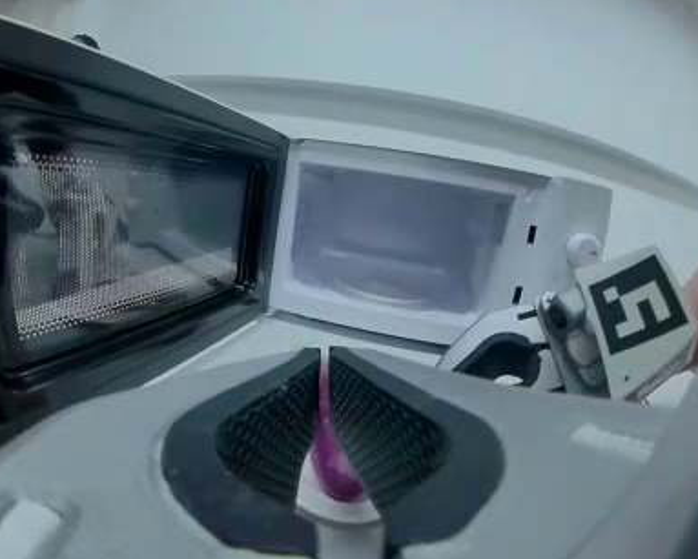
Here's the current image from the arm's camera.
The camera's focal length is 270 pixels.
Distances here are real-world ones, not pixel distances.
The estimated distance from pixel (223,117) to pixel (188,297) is 7 inches.
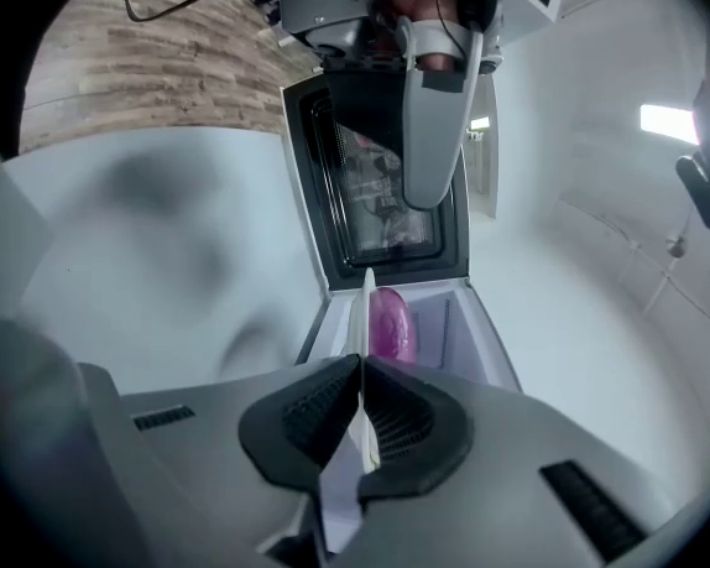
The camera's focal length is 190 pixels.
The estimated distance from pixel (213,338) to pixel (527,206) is 119 inches.
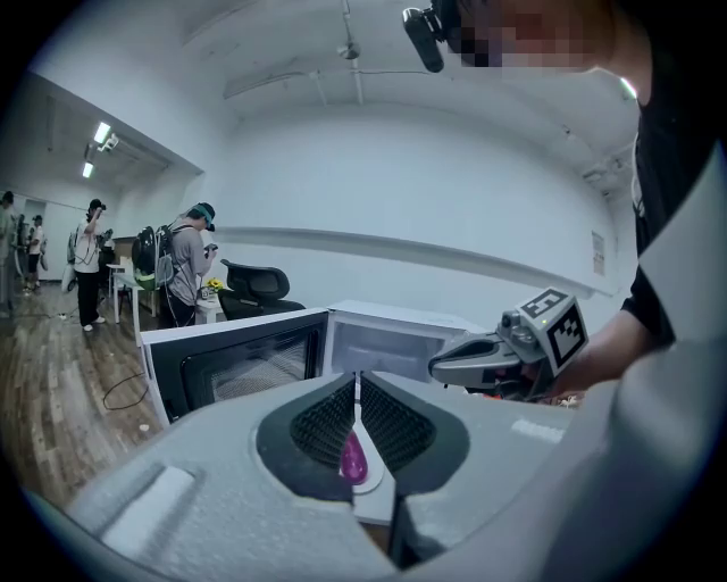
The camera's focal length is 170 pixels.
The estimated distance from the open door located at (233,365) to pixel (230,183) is 92 inches.
